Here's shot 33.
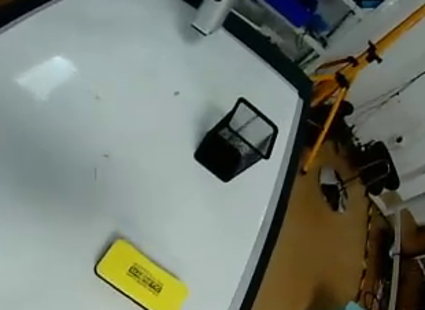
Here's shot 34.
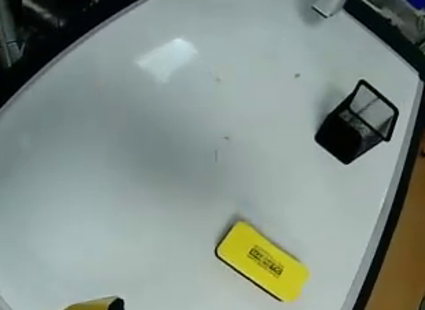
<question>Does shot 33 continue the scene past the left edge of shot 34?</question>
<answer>no</answer>
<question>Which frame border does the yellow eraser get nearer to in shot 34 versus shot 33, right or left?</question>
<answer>right</answer>
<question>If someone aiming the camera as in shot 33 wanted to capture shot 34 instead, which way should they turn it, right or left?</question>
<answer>left</answer>
